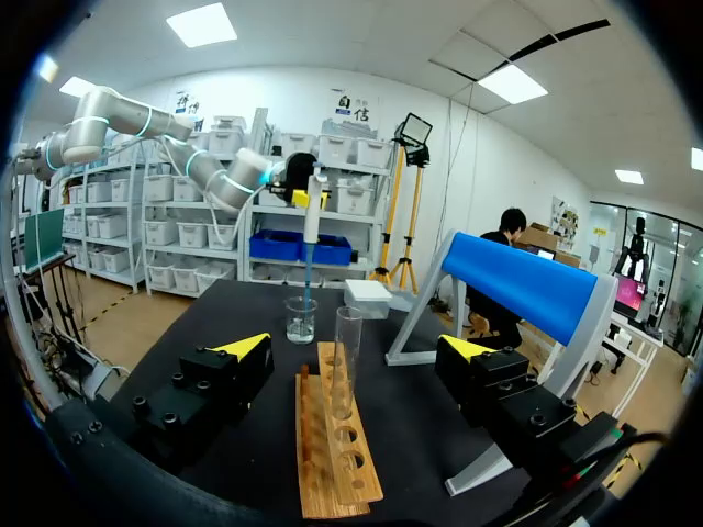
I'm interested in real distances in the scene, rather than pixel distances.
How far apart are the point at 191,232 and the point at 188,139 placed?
86.5cm

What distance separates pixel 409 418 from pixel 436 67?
8.762 feet

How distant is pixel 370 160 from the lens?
181.0 cm

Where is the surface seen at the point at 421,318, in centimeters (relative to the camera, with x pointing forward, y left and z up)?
(62.3, -18.4, -17.4)

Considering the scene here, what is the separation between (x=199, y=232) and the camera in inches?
67.61

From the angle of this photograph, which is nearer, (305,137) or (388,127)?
(305,137)

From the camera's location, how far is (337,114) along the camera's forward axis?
2.119 metres

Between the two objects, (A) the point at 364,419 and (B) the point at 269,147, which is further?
(B) the point at 269,147

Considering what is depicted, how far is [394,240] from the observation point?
2528 millimetres

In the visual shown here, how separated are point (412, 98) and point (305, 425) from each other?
294.0 centimetres

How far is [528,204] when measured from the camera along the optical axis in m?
2.807

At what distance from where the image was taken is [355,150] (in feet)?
6.217

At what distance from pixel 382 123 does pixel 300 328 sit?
2427 mm

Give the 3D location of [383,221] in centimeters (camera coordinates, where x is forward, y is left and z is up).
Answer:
(197.5, -23.8, 31.2)

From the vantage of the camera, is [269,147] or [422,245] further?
[422,245]

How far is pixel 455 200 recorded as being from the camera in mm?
2559

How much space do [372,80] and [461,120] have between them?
1208 mm

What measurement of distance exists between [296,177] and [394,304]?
0.402 m

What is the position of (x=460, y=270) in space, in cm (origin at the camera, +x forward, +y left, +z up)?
(32.1, -15.6, -2.0)

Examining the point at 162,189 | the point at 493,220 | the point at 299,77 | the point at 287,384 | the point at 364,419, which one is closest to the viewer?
the point at 364,419

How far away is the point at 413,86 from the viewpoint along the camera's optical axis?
2151 mm

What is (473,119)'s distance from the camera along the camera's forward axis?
2.367 meters

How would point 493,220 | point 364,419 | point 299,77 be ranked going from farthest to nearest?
point 493,220
point 299,77
point 364,419
